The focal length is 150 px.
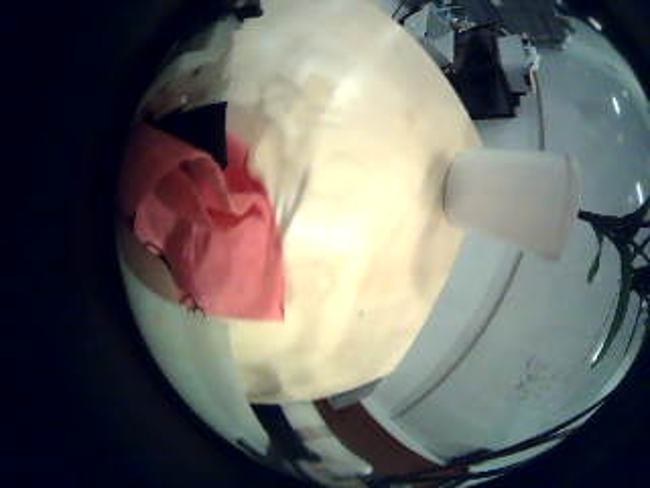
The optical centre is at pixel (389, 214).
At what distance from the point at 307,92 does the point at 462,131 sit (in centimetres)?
27.7

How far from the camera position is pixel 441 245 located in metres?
0.308

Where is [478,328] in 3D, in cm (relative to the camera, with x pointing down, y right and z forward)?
(58.9, 45.8, 60.1)

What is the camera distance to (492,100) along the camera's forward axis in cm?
67.6

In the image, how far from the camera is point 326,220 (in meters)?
0.146

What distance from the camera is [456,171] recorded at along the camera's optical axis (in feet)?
0.798

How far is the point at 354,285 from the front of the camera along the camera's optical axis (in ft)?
0.620

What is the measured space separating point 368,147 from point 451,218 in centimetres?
20.1

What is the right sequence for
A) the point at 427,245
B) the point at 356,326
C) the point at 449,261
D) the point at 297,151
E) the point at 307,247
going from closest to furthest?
the point at 297,151 < the point at 307,247 < the point at 356,326 < the point at 427,245 < the point at 449,261

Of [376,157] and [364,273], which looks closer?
[376,157]

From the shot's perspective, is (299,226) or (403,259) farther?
(403,259)

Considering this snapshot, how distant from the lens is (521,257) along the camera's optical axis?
1.851 ft

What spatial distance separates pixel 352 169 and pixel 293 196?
63 mm

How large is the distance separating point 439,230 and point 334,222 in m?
0.207

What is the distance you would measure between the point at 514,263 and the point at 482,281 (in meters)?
0.187

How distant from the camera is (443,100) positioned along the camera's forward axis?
0.690 feet

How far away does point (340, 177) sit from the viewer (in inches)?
5.70

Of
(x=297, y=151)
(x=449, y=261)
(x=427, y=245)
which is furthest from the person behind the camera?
(x=449, y=261)

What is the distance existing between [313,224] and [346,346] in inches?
9.17

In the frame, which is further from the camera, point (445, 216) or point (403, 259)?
point (445, 216)

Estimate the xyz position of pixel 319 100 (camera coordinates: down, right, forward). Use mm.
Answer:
(-105, -64, 111)

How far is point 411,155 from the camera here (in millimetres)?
196

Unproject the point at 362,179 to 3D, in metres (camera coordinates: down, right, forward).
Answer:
(-0.038, -0.030, 0.161)
